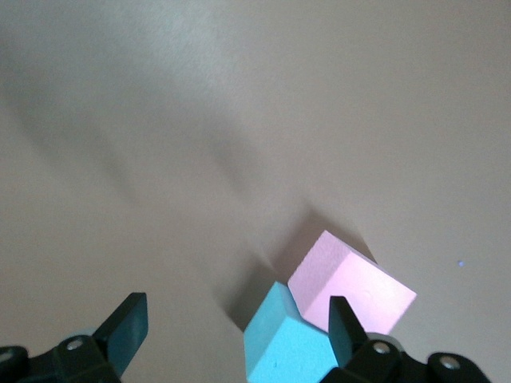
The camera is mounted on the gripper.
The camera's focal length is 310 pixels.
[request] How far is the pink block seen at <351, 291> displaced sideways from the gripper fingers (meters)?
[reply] About 0.077m to the right, I think.
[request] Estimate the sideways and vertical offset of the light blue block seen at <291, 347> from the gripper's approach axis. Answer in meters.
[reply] Shift 0.035m to the right and 0.053m down.
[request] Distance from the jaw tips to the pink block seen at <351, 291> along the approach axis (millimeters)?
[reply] Around 56mm to go.
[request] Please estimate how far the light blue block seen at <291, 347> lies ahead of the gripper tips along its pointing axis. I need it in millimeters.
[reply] That'd be 53mm.
